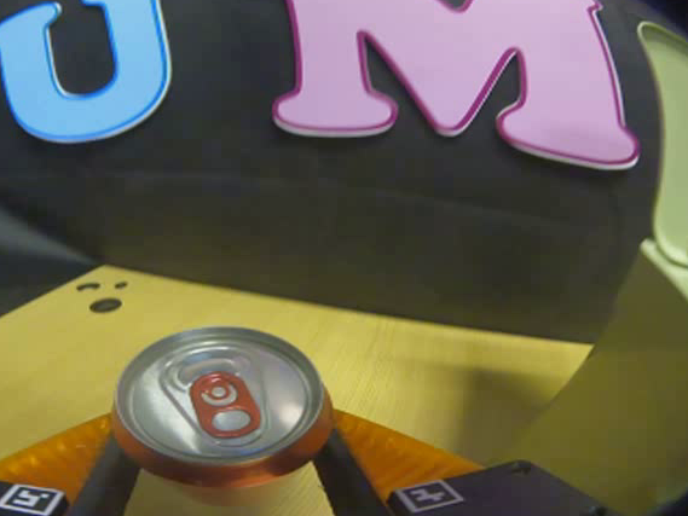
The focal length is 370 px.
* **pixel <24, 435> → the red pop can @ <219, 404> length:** 36.4 centimetres
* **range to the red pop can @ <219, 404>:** 9.7 centimetres
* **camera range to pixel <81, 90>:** 31.5 centimetres
